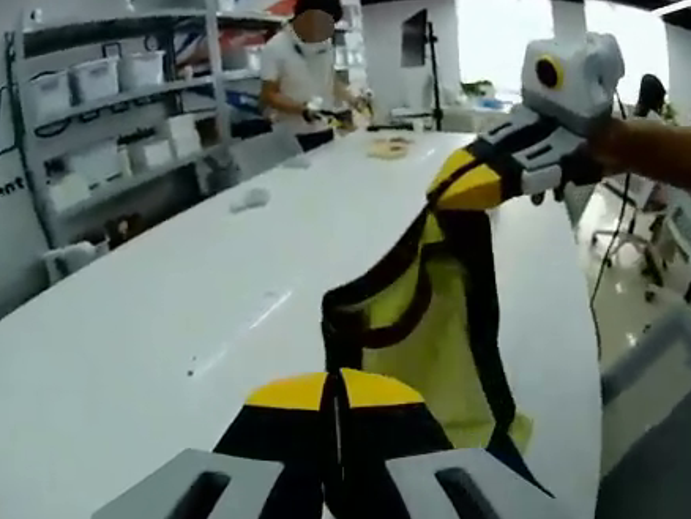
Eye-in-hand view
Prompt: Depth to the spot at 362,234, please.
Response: 2.7 feet

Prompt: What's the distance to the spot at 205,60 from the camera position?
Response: 8.4 feet

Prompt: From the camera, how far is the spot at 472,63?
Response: 14.1 feet

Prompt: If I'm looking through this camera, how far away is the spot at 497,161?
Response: 0.7 feet

